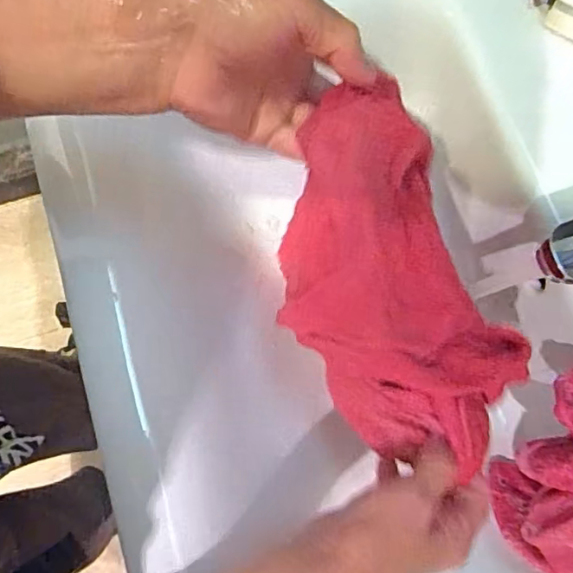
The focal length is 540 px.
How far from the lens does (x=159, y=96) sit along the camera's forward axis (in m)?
0.235

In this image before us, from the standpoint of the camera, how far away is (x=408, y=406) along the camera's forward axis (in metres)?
0.301

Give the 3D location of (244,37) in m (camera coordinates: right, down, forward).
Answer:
(-0.018, -0.104, 0.225)

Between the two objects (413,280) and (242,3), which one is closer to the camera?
(242,3)

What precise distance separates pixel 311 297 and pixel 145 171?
0.179 metres

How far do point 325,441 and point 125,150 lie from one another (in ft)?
0.839

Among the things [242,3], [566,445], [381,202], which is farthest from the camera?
[566,445]

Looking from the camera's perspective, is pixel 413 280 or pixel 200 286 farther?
pixel 200 286

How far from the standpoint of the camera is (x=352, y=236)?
25.6 centimetres

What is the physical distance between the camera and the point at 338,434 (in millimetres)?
405

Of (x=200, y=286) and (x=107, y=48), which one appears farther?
(x=200, y=286)

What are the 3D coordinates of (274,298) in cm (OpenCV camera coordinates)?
(-0.9, 0.9, 41.0)

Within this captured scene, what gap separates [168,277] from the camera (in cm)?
36.8

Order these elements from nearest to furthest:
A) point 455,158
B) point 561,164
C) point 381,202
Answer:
point 381,202, point 561,164, point 455,158

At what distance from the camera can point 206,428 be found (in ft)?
1.125

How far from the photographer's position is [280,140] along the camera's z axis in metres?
0.282

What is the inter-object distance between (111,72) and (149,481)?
21.6cm

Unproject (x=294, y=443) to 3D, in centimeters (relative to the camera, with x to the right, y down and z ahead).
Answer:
(0.6, 11.2, 38.1)

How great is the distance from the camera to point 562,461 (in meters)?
0.304

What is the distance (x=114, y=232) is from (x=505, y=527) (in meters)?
0.341

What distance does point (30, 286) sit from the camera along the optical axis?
1.134m

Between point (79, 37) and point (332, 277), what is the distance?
152 millimetres

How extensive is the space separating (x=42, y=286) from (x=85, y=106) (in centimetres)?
99.1
